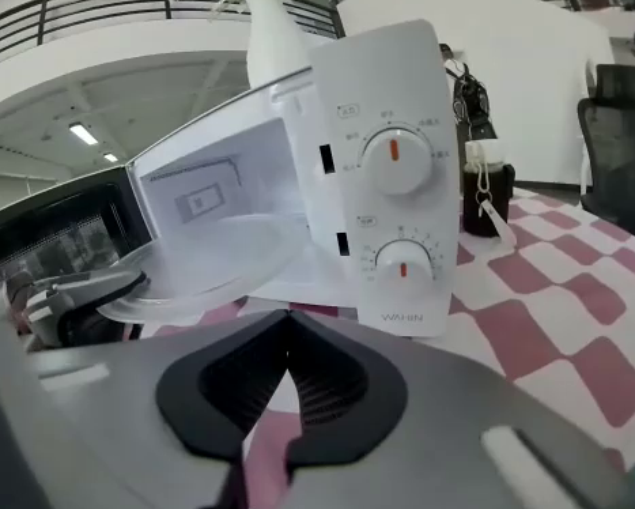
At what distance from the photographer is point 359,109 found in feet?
0.336

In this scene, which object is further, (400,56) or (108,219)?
(108,219)

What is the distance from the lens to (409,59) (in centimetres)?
7.8

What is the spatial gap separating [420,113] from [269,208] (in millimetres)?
457

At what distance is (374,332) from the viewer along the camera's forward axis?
9.2 centimetres

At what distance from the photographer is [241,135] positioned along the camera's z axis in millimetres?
167

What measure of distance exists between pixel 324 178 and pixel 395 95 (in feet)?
0.280

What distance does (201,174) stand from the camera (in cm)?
37.4

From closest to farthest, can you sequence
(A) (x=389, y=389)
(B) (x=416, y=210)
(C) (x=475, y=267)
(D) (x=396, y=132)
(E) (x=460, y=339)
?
1. (A) (x=389, y=389)
2. (D) (x=396, y=132)
3. (B) (x=416, y=210)
4. (E) (x=460, y=339)
5. (C) (x=475, y=267)

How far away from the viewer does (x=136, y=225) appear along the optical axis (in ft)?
0.863

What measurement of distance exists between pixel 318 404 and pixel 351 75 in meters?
0.177

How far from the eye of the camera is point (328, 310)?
0.256m

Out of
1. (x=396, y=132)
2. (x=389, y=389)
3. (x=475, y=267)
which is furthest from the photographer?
(x=475, y=267)

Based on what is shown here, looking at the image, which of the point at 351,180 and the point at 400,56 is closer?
the point at 400,56

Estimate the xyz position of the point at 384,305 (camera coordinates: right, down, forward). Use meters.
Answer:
(0.057, 0.044, 0.176)

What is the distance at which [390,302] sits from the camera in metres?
0.172

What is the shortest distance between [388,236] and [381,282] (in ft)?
0.107

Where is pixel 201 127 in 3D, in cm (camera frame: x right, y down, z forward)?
(-11.8, -12.8, 16.5)

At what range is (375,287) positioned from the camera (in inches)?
6.64

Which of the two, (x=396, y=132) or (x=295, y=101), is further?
(x=295, y=101)

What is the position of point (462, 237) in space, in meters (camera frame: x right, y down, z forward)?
(0.253, -0.022, 0.323)

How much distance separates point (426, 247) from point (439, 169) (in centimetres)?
5.4

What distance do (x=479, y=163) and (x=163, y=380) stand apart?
406mm
